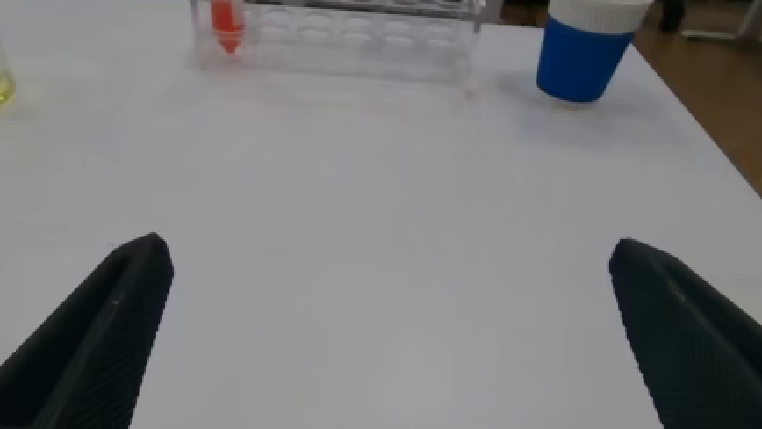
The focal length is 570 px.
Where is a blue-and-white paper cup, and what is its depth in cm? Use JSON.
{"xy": [601, 2], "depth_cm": 41.7}
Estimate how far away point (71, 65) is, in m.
0.484
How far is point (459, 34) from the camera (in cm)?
52.2
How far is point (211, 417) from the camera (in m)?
0.254
